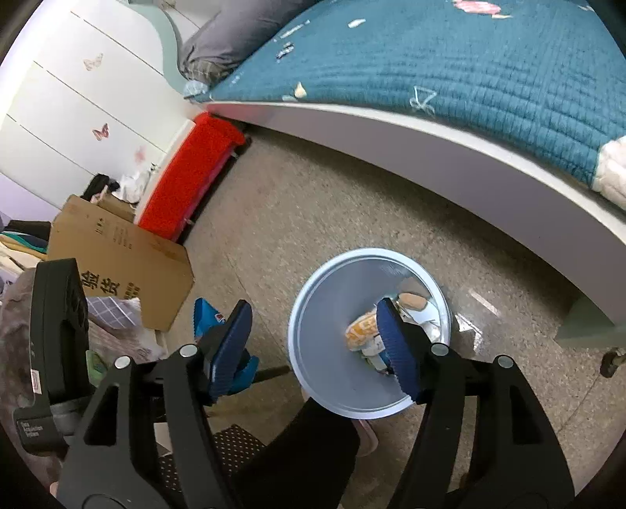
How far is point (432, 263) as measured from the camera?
1.727 feet

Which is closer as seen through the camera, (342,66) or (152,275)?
(342,66)

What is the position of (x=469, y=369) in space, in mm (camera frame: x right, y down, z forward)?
(57, 47, 66)

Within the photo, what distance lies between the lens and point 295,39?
1.717 ft

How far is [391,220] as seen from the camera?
635mm

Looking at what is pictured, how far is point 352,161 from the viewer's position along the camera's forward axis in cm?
79.8

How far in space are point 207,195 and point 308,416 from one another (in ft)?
4.65

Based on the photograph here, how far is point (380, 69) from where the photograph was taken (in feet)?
0.73

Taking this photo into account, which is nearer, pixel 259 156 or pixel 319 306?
pixel 319 306

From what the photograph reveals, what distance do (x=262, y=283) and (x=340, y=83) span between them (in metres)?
0.71

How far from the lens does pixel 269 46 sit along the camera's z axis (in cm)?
67.7

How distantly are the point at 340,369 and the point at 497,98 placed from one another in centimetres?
46.8

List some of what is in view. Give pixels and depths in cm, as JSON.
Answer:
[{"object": "bed", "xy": [450, 129], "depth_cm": 17.7}, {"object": "cardboard box", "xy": [117, 266], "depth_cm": 86.7}, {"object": "orange-and-white packet", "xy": [360, 329], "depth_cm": 47.2}]

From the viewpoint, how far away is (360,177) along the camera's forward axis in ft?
2.47

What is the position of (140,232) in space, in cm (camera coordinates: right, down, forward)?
(-97.4, -4.9, 109.1)

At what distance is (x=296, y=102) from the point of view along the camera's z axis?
0.36 metres

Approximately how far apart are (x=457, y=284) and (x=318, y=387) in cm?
37.4

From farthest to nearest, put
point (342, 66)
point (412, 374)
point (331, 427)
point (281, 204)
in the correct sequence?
1. point (281, 204)
2. point (331, 427)
3. point (342, 66)
4. point (412, 374)
